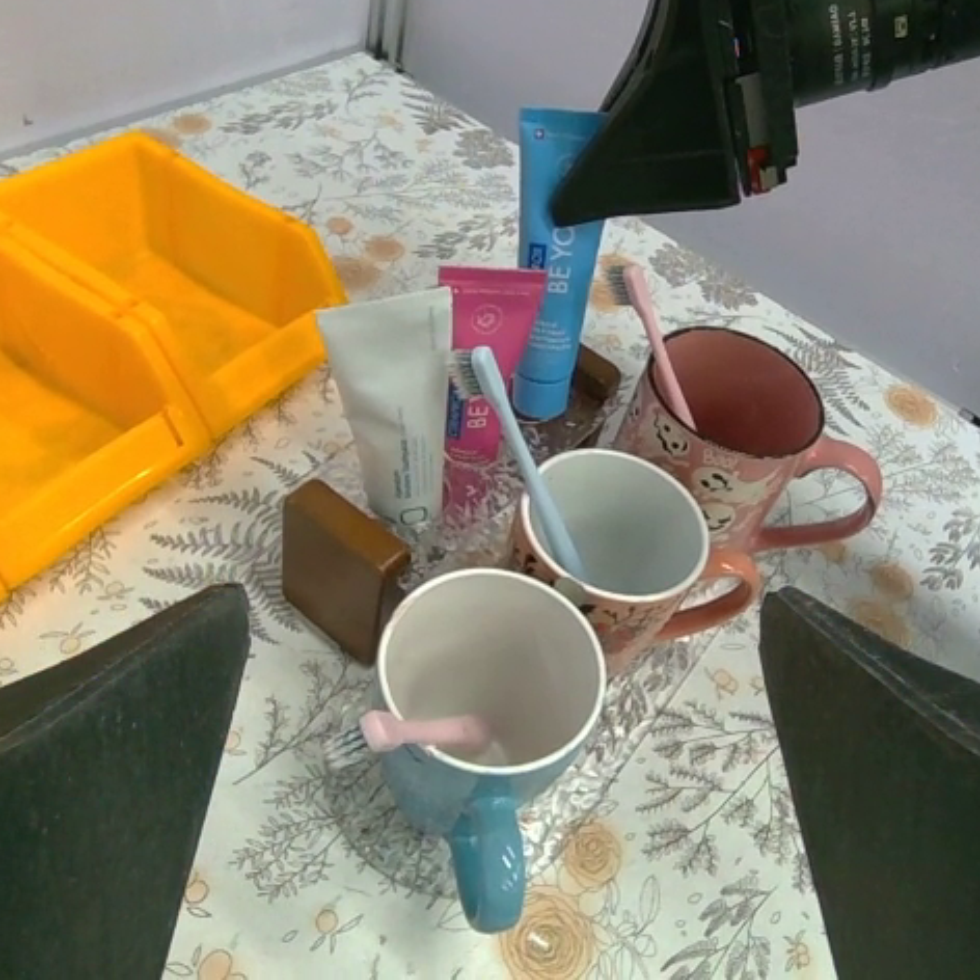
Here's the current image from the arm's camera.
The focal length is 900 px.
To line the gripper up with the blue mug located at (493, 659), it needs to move 0.009 m left.
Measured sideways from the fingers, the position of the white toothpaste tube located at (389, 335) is 0.046 m left.
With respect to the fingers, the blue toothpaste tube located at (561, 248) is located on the right.
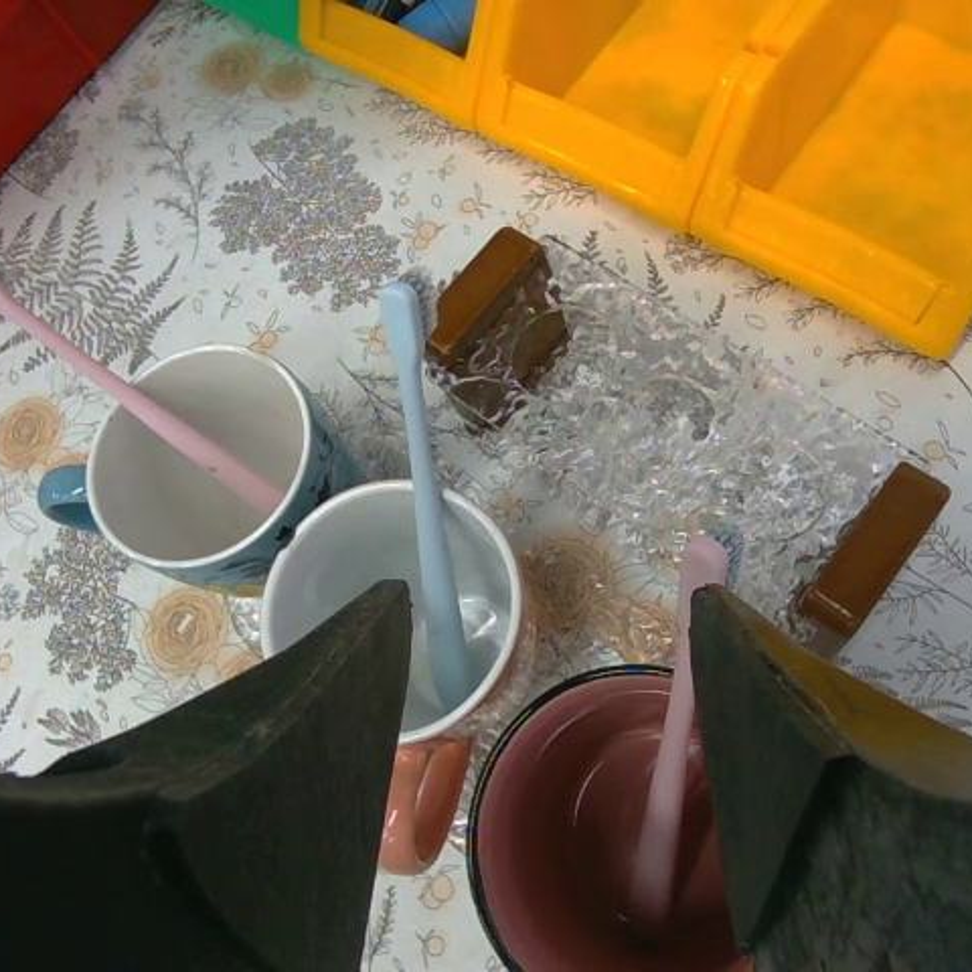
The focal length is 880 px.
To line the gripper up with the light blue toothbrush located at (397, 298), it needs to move 0.039 m left.
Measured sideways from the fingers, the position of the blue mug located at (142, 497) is 0.145 m left.
